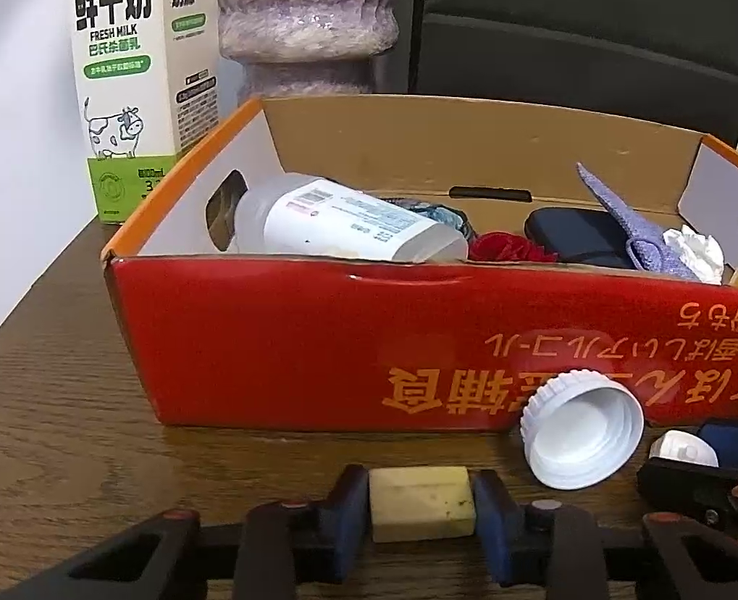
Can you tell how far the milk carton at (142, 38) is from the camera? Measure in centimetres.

26.6 centimetres

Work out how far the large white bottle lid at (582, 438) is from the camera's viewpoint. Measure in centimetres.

16.5 centimetres

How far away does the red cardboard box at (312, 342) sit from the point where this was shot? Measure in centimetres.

16.3 centimetres

